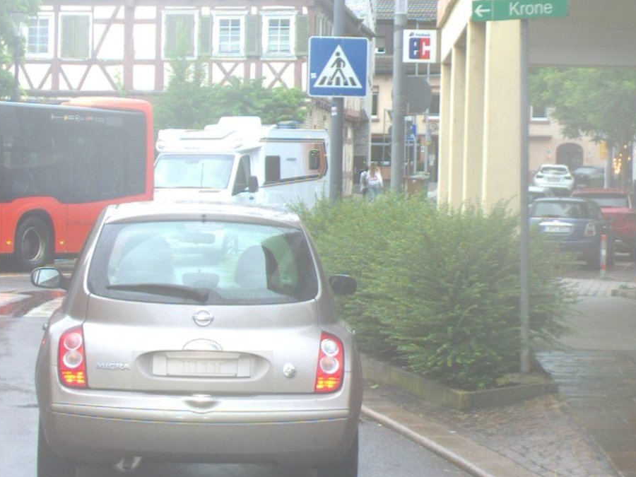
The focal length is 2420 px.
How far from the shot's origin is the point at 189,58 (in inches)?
2769

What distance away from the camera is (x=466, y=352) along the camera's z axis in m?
17.0

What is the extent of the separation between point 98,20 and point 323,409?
60011 millimetres

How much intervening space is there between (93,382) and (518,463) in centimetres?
335

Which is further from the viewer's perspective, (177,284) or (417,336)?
(417,336)

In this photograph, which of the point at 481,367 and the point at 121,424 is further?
the point at 481,367

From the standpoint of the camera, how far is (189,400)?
11.7m

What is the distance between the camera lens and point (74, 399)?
1177cm

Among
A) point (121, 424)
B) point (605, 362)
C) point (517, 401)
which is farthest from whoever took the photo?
point (605, 362)

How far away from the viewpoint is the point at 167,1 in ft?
231

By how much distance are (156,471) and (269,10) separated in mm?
58375

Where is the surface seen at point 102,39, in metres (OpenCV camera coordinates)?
(-6.31, -5.81, 70.93)

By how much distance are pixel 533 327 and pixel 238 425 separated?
5.73 meters

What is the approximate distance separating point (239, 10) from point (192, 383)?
2309 inches

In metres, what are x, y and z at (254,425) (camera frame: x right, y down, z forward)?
(-0.30, 0.89, 11.66)

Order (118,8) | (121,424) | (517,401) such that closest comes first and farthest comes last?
1. (121,424)
2. (517,401)
3. (118,8)

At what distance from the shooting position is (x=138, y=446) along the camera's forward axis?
11663 mm

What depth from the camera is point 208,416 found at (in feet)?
38.2

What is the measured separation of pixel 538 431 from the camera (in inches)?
599

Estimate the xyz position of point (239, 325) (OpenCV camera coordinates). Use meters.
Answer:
(-0.38, 0.42, 11.82)

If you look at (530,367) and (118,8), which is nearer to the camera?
(530,367)

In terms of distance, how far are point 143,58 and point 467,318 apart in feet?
179

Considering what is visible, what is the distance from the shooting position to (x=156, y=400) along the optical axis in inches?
460
